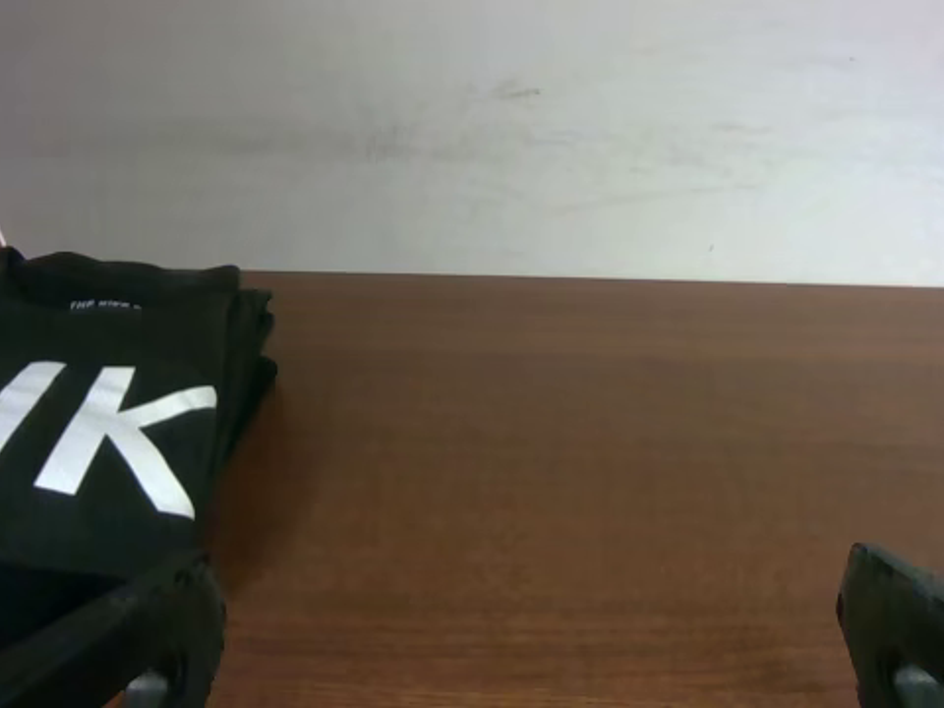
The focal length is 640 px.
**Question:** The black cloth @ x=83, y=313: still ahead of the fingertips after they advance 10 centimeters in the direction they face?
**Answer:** Yes.

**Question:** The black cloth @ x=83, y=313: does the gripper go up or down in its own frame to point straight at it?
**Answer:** You'd move down.

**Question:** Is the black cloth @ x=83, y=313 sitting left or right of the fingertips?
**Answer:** The answer is left.

